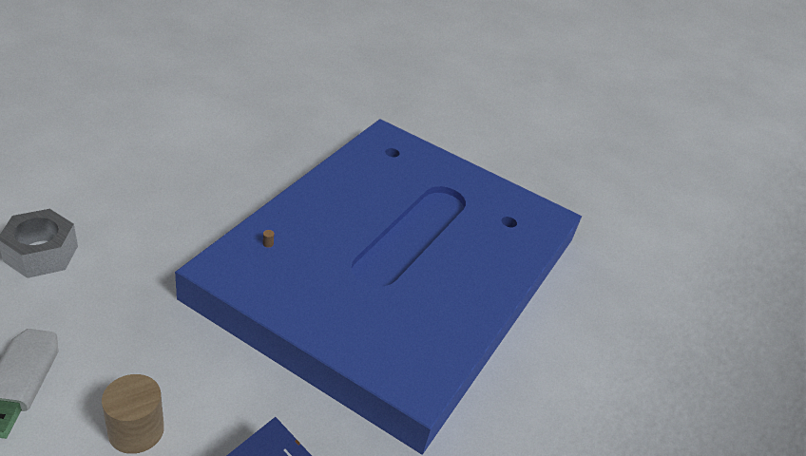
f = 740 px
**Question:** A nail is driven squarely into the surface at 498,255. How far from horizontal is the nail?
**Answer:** About 90 deg

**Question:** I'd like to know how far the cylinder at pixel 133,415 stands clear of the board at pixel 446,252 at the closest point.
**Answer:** About 4.5 cm

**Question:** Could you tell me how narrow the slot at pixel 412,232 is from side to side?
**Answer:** About 2.1 cm

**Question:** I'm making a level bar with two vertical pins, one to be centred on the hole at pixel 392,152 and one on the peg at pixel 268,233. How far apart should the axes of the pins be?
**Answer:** About 9.6 cm

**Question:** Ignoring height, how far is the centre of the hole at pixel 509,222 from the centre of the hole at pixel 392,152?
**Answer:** About 7.3 cm

